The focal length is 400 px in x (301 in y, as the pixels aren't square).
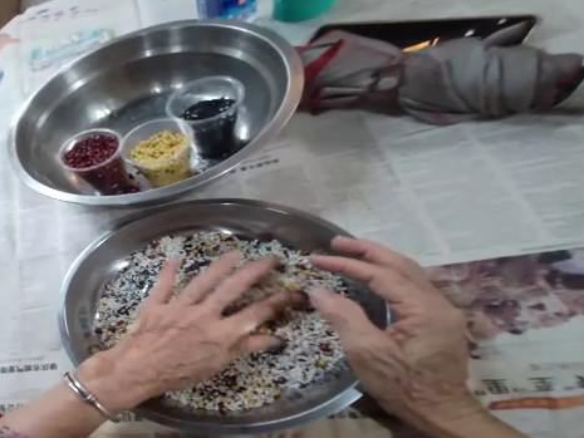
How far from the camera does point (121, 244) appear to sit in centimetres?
36.2

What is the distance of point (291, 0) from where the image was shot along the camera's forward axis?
54.7 cm

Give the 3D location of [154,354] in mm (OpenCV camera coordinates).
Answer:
(-81, 126, 277)

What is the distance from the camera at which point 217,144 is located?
0.441 meters

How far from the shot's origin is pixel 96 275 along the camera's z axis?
1.119 ft

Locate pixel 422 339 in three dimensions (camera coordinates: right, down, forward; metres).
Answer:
(0.071, 0.094, 0.293)

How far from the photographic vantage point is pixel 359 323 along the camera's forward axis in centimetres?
29.5

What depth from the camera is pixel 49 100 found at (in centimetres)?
40.9

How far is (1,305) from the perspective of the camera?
34.2cm

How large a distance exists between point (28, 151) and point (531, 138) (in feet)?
1.367

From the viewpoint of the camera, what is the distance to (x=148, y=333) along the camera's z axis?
295 mm

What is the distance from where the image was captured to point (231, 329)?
31.3cm

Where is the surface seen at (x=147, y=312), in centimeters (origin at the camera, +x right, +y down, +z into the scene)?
(-9.8, 9.5, 31.4)
